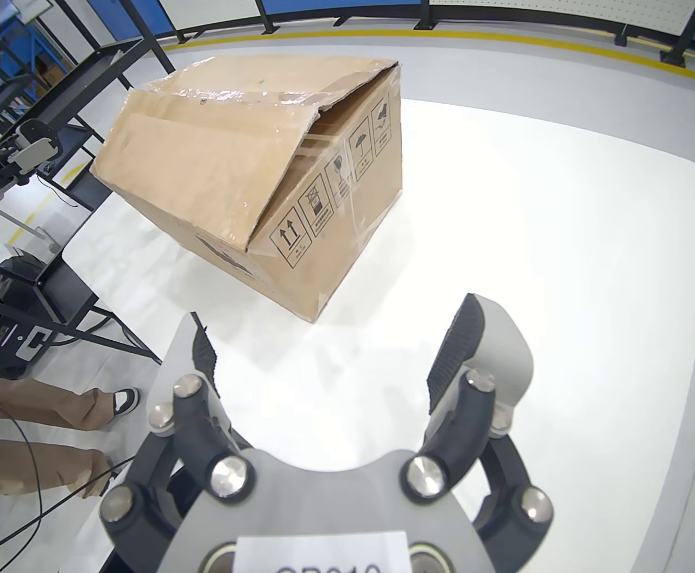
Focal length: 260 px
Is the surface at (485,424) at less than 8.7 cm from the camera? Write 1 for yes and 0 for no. 1
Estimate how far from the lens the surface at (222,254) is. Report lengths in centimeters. 26.2 cm
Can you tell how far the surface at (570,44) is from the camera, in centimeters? 130.4 cm
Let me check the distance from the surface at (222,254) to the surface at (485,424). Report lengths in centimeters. 25.9 cm
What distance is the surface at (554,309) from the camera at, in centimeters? 26.5 cm
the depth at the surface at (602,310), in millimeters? 253 mm
